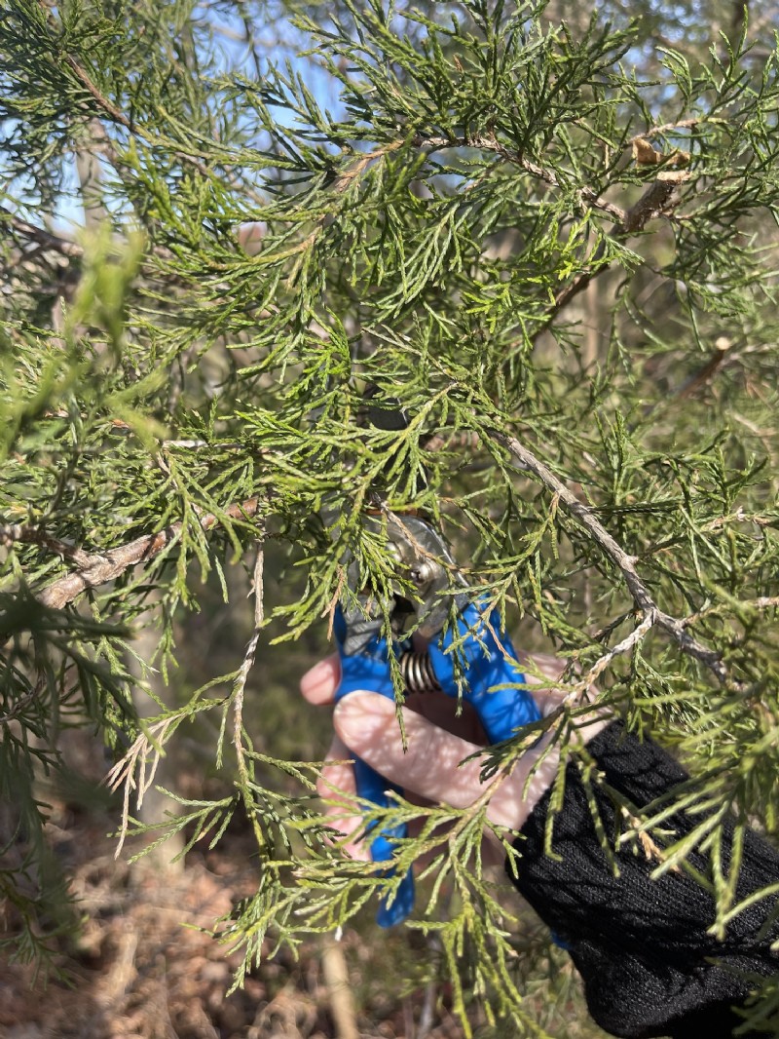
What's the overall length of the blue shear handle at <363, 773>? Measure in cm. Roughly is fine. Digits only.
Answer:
13
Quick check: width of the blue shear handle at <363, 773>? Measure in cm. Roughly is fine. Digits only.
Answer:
2
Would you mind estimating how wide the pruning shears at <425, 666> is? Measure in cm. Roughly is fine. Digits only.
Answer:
7
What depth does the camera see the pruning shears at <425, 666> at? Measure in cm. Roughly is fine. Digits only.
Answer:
39
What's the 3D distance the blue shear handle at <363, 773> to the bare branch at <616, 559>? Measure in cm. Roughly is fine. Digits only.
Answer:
17
